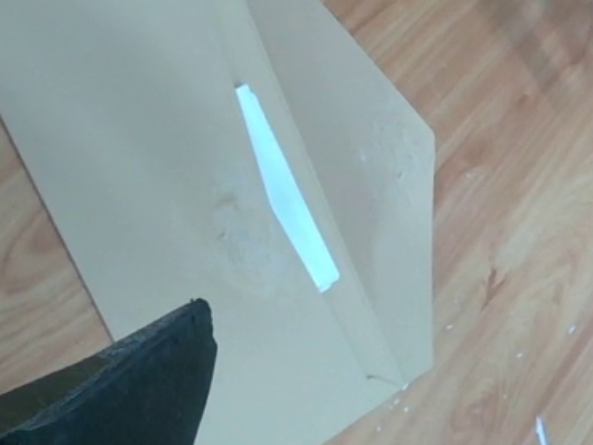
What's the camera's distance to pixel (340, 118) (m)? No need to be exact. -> 0.34
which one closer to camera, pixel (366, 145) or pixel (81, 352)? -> pixel (81, 352)
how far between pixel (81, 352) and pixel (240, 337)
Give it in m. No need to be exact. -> 0.06
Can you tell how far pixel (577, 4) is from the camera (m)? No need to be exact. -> 0.42
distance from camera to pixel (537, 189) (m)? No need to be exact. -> 0.39
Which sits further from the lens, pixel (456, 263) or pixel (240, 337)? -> pixel (456, 263)
